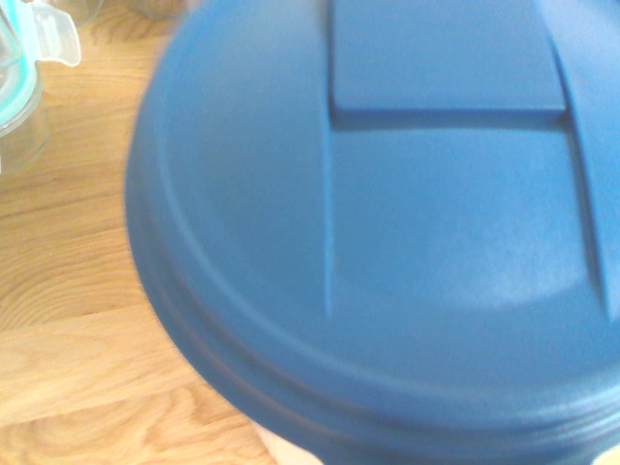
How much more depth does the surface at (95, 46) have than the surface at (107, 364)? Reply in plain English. Around 10.2 cm deeper.
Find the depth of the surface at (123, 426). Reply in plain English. Roughly 29.6 cm.
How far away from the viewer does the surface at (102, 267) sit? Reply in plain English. About 33.4 cm.
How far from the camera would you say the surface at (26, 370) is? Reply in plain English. Somewhere near 30.6 cm.
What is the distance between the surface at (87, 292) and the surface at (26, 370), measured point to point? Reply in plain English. Just about 4.9 cm.
